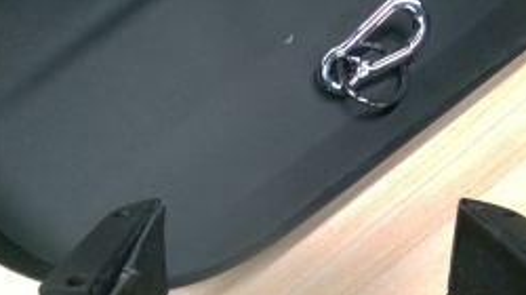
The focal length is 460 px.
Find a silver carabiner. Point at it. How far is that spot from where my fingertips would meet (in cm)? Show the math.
Where the fingertips would meet: pixel (304, 230), depth ≈ 11.4 cm
Silver carabiner: pixel (400, 5), depth ≈ 18.4 cm
Forward = object depth - fingertip depth = 18.4 - 11.4 = 7.0 cm
Right of the fingertips ≈ 4.5 cm
Down from the fingertips ≈ -8.6 cm
Distance = sqrt(forward^2 + right^2 + down^2) = sqrt(7.0^2 + 4.5^2 + (-8.6)^2) = 12.0 cm
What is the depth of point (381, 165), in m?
0.182
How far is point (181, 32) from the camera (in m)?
0.179
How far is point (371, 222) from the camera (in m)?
0.179
